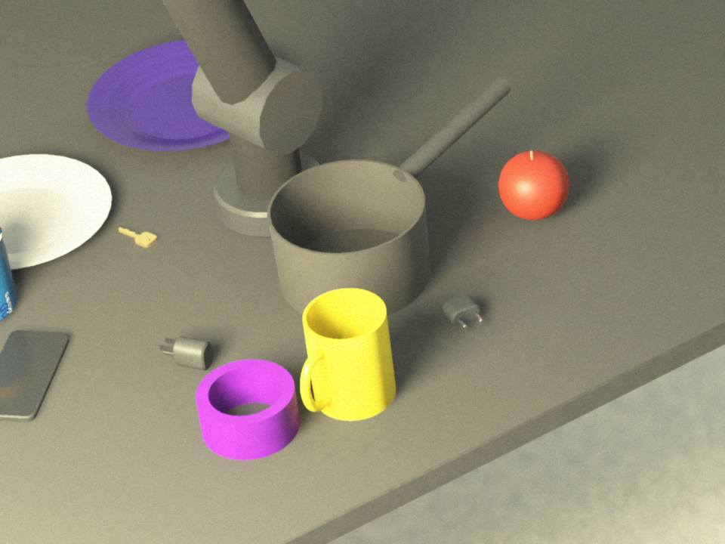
Q: From the camera, how far is the surface at (32, 204) (feet)?
A: 10.5 feet
Q: In this picture, how far from the camera is the mug located at (347, 355) (feet)?
A: 9.1 feet
Q: What's the distance to the phone located at (28, 372) from the camera position (feet)?
A: 9.6 feet
Q: Is the surface at (246, 159) at less than 6 feet from the camera?
A: no
Q: What's the distance to the charger located at (462, 310) from the camera position (feet)?
A: 9.6 feet
Q: What's the depth of the surface at (22, 44) in this frame (feet)?
A: 11.4 feet
Q: What distance is the surface at (313, 226) from the camera at (feet)?
A: 10.1 feet
Q: Distance from the mug located at (347, 355) to the phone located at (28, 372) (feet)?
A: 1.2 feet
